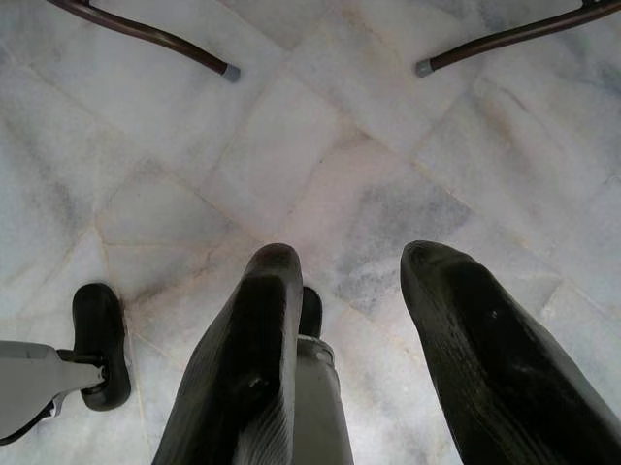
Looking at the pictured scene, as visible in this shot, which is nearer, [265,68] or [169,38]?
[169,38]

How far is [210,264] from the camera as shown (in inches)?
25.15

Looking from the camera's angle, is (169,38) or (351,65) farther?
(351,65)

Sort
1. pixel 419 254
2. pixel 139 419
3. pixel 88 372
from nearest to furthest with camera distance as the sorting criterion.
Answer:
1. pixel 419 254
2. pixel 88 372
3. pixel 139 419

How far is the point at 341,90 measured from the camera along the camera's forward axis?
67.0 centimetres

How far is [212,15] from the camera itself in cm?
68.6

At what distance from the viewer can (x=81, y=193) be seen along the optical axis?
65.2 cm

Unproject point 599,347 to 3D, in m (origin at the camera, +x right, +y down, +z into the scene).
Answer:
(0.463, 0.189, 0.631)

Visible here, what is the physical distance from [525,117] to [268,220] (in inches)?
18.50

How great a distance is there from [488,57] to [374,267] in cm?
41.6

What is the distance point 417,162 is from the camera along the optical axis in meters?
0.657

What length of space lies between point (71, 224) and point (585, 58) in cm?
91.7

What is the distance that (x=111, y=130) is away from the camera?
66.5 cm

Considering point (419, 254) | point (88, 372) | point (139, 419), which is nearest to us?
point (419, 254)

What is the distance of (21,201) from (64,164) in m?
0.092

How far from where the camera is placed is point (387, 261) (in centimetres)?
63.9

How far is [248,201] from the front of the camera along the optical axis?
2.134ft

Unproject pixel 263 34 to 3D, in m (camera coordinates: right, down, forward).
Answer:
(-0.084, -0.342, 0.681)

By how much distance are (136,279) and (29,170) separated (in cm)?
26.3

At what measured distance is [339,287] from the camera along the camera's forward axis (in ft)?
2.086

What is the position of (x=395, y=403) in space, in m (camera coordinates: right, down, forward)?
(0.132, 0.274, 0.618)

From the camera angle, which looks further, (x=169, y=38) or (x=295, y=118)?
(x=295, y=118)

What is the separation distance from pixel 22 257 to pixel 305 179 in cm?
48.1
